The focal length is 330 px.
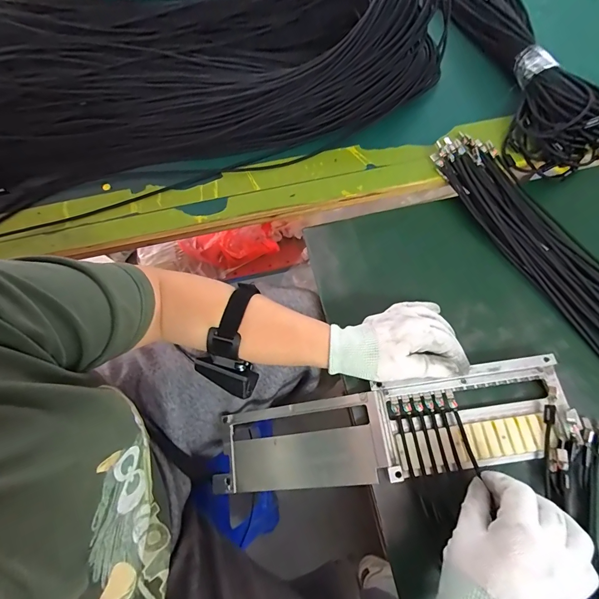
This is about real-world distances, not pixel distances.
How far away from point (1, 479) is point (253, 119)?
17.48 inches

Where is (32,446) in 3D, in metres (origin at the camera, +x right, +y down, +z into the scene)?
(-0.155, 0.085, 0.193)

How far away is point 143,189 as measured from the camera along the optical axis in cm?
45.9

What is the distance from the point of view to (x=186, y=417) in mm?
429

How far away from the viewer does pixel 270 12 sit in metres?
0.49

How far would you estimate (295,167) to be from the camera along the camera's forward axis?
46.5cm

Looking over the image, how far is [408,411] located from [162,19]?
64.6 centimetres

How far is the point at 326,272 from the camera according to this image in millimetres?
433

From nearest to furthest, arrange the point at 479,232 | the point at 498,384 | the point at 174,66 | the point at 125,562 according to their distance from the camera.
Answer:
the point at 125,562 → the point at 498,384 → the point at 479,232 → the point at 174,66

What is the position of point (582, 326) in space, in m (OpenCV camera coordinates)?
(0.335, 0.032, 0.392)

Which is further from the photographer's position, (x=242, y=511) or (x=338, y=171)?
(x=242, y=511)

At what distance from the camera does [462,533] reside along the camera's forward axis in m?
0.28

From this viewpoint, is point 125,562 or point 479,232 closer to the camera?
point 125,562

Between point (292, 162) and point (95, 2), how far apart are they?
0.41 metres

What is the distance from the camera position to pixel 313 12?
48.1cm

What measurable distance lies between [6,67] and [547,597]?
80.2 cm

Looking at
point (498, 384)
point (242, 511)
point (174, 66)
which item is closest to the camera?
point (498, 384)

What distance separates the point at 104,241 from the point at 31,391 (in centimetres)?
28.4

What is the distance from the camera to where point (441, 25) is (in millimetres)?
442

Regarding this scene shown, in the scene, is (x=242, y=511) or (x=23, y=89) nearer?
(x=23, y=89)

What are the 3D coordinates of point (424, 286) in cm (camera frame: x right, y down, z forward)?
(15.5, -1.6, 40.9)

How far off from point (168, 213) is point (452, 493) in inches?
18.31

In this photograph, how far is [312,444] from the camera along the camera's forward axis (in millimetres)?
369
